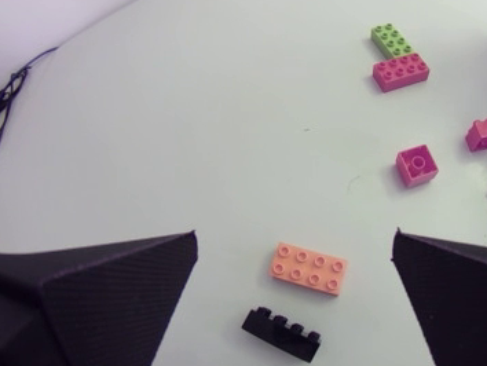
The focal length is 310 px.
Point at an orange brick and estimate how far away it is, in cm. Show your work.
Pixel: (314, 270)
Endpoints: (273, 259), (342, 278)
Apparent size = √((342 − 273)² + (278 − 259)²) = 72 px
Actual size ≈ 6.1 cm
Depth = focal length × actual size ÷ apparent size = 310 × 6.1 ÷ 72 = 26.3 cm
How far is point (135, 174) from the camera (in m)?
0.344
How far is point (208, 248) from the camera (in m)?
0.292
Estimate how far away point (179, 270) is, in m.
0.095
